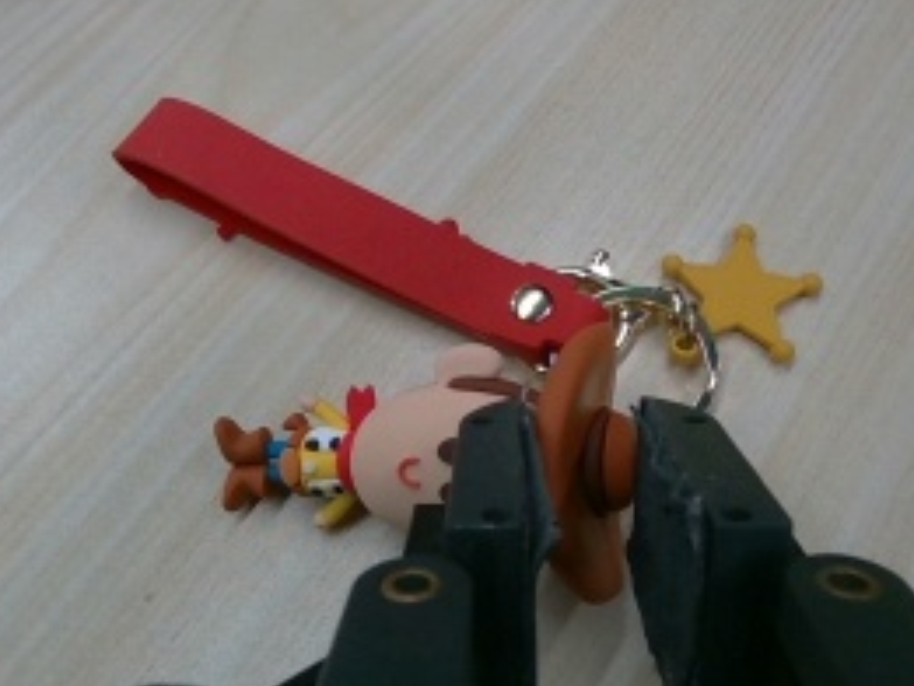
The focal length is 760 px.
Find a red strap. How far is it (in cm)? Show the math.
Pixel: (278, 201)
Edges: (341, 275), (378, 196)
Size in pixels = √((378 − 341)² + (275 − 196)²) = 87 px
True size ≈ 1.7 cm
Depth = focal length × true size / size in pixels = 760 × 1.7 / 87 = 14.9 cm
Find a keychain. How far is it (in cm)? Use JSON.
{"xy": [358, 453], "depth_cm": 10.9}
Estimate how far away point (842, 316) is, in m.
0.144
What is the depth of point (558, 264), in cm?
15.1
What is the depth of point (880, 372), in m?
0.139
